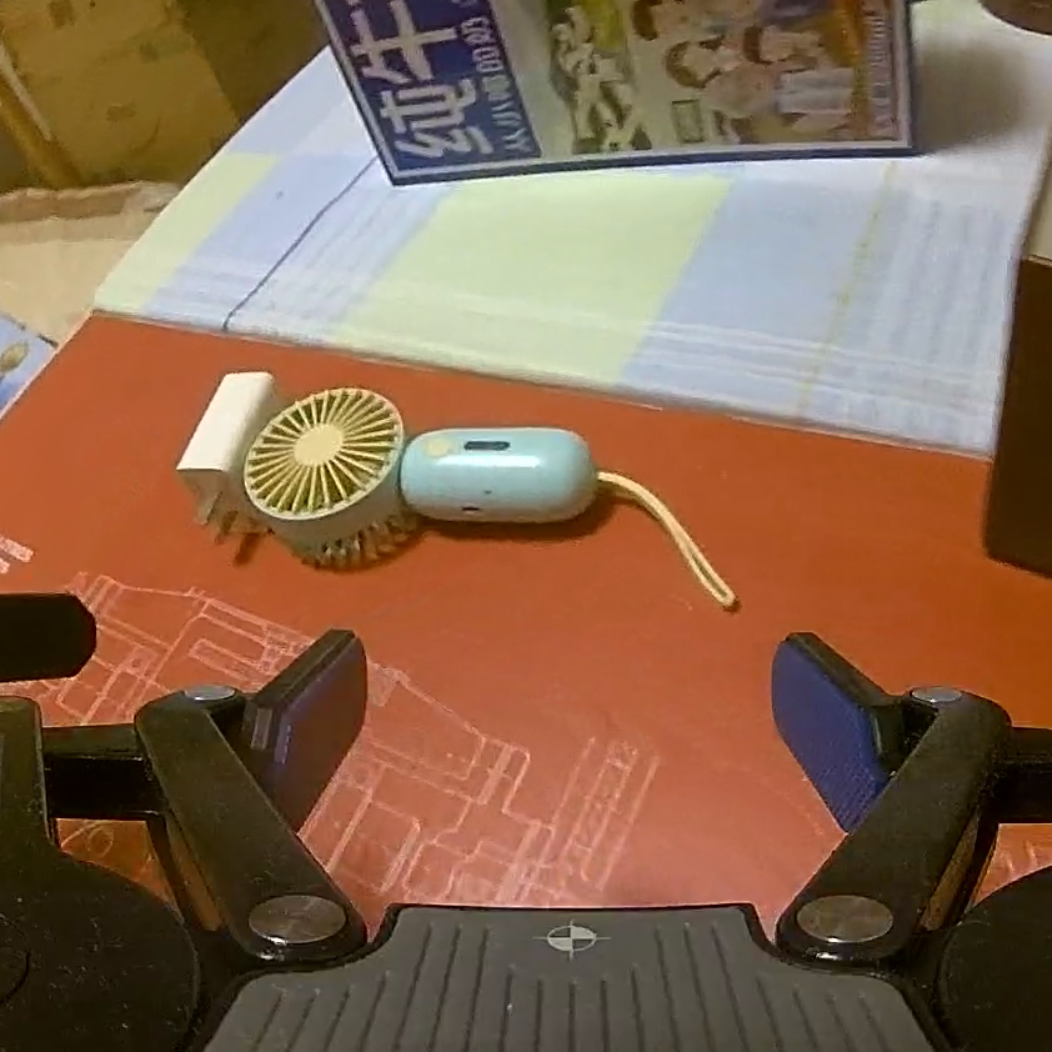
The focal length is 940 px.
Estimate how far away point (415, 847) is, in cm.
25.6
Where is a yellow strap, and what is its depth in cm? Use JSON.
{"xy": [682, 542], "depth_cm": 29.7}
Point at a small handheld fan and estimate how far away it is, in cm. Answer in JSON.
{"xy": [324, 477], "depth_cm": 32.2}
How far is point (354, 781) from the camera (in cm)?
27.5
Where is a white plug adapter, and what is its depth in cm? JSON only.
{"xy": [224, 446], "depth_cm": 33.7}
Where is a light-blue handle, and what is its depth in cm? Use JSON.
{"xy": [495, 475], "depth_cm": 31.2}
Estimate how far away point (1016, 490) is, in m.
0.243
